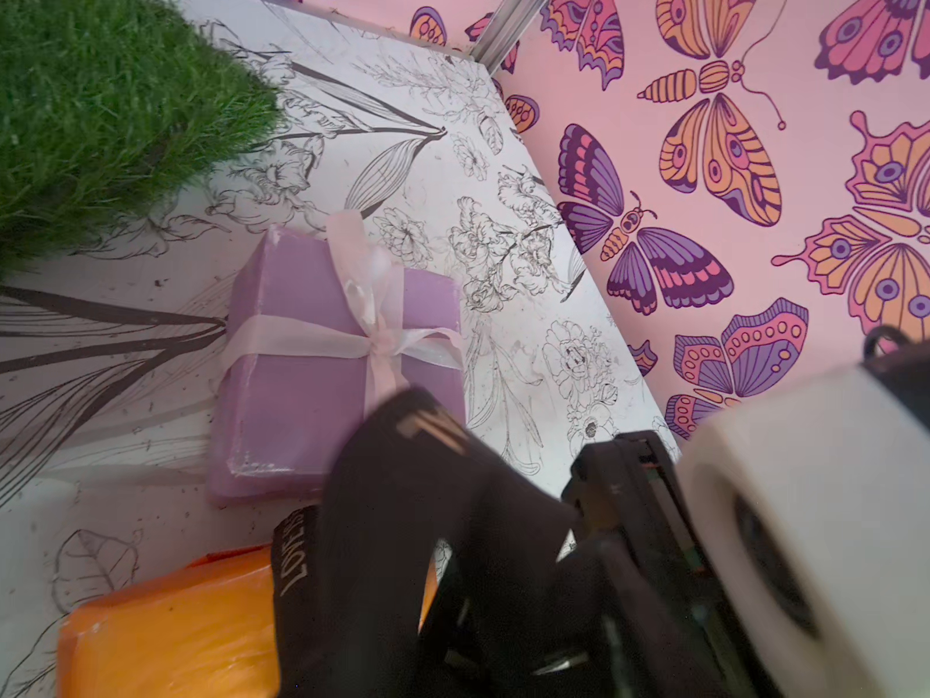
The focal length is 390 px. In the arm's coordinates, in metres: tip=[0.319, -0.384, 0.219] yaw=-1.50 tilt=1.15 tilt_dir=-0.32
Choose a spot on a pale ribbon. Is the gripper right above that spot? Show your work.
Pale ribbon: at (369, 274)
Where the gripper would land: (286, 580)
Error right in the image ≈ -0.012 m, ignoring height (the point only appears right of the landing spot because of the viewpoint)
Error up in the image ≈ 0.156 m
Image right, in the arm's axes = (cos(yaw), sin(yaw)) = (cos(-1.50), sin(-1.50)) = (0.071, -0.997)
Image up, in the arm's axes = (-sin(yaw), cos(yaw)) = (0.997, 0.071)
Move = error right * image right + error up * image up = -0.012 * (0.071, -0.997) + 0.156 * (0.997, 0.071) = (0.155, 0.023) m
New position = tip + move = (0.319, -0.384) + (0.155, 0.023) = (0.474, -0.361) m
Distance to move = sqrt(0.155^2 + 0.023^2) = 0.157 m
Lined up (within 0.02 m)? 0.157 >= 0.02, so no
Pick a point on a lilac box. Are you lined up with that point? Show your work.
Lilac box: at (288, 413)
Where the gripper would land: (286, 580)
Error right in the image ≈ -0.036 m
Error up in the image ≈ 0.065 m
Image right, in the arm's axes = (cos(yaw), sin(yaw)) = (cos(-1.50), sin(-1.50)) = (0.071, -0.997)
Image up, in the arm's axes = (-sin(yaw), cos(yaw)) = (0.997, 0.071)
Move = error right * image right + error up * image up = -0.036 * (0.071, -0.997) + 0.065 * (0.997, 0.071) = (0.062, 0.041) m
New position = tip + move = (0.319, -0.384) + (0.062, 0.041) = (0.381, -0.343) m
Distance to move = sqrt(0.062^2 + 0.041^2) = 0.074 m
Lined up (within 0.02 m)? 0.074 >= 0.02, so no
